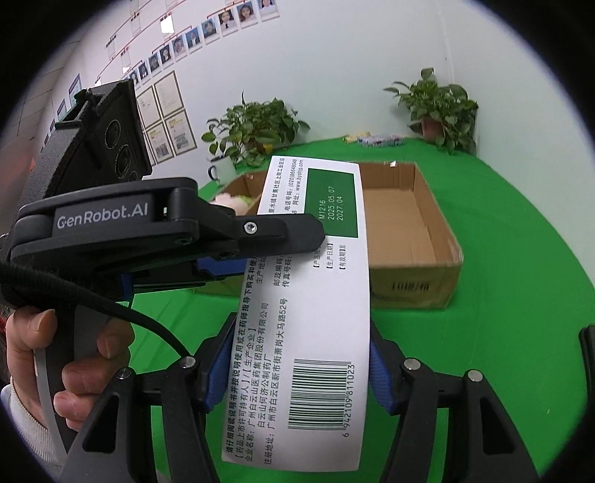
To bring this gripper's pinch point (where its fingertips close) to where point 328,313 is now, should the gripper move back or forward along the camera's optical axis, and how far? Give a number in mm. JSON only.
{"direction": "back", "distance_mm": 33}

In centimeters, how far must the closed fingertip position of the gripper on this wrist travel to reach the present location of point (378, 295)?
15.6

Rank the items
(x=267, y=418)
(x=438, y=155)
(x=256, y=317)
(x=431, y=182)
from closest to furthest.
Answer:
1. (x=267, y=418)
2. (x=256, y=317)
3. (x=431, y=182)
4. (x=438, y=155)

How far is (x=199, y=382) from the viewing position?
0.064 m

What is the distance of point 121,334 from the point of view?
93mm

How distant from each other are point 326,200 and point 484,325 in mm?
263

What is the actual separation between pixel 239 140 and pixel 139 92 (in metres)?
1.214

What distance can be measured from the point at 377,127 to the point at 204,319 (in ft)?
3.973

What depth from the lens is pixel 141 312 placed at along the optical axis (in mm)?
358

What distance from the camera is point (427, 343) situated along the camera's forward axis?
0.723ft

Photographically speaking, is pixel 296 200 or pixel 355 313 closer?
pixel 355 313

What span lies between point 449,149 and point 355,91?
0.573m

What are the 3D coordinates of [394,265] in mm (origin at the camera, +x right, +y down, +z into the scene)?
(98, 8, 223)

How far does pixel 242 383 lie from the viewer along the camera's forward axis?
0.264ft

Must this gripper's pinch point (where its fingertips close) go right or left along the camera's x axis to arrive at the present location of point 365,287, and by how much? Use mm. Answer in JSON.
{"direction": "right", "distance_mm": 30}

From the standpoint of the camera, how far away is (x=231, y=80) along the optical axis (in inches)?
39.87

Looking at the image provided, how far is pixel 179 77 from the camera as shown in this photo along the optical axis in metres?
1.019

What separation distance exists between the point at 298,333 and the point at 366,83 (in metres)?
1.271

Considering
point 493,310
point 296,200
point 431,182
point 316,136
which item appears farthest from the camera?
point 316,136

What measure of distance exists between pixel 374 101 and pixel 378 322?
3.815ft

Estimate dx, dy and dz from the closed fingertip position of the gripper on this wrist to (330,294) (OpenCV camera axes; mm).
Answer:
(13, -20, -28)

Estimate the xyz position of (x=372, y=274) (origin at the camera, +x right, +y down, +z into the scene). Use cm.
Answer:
(7.7, 1.7, 23.5)

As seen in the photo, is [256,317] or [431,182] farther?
[431,182]

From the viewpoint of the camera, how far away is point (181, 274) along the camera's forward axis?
0.447 feet

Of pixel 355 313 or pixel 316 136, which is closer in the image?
pixel 355 313

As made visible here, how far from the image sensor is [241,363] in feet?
0.278

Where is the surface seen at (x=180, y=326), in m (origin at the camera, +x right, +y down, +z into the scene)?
(-0.188, 0.108, 0.315)
